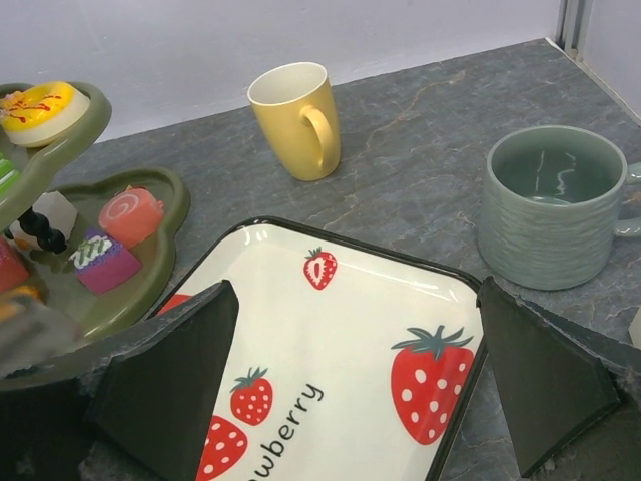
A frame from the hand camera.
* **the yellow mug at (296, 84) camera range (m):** 0.444
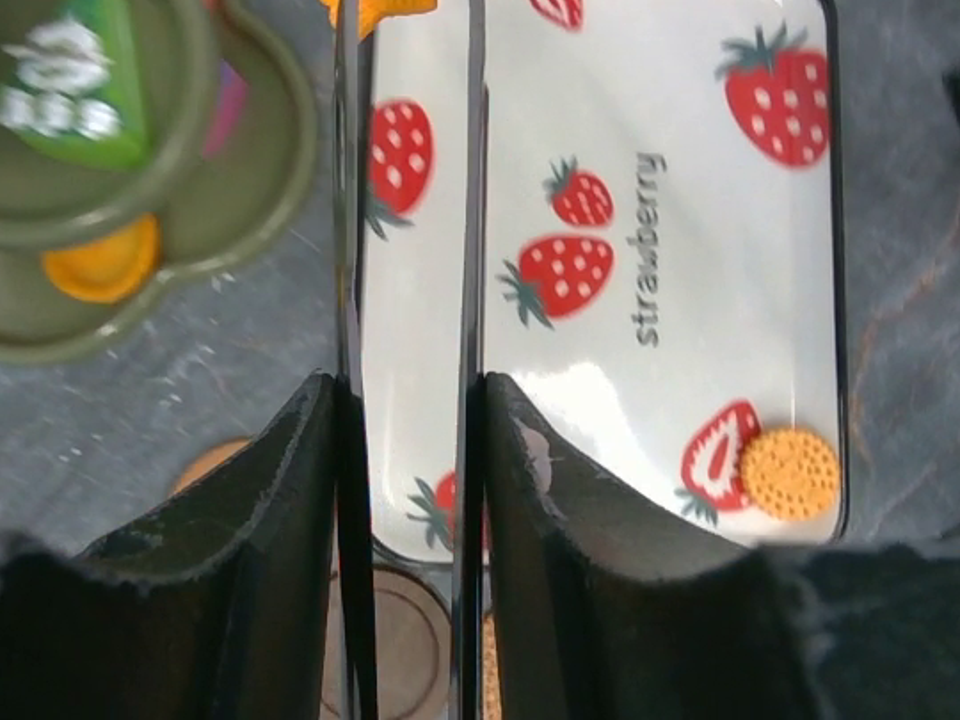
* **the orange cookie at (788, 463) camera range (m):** 0.398
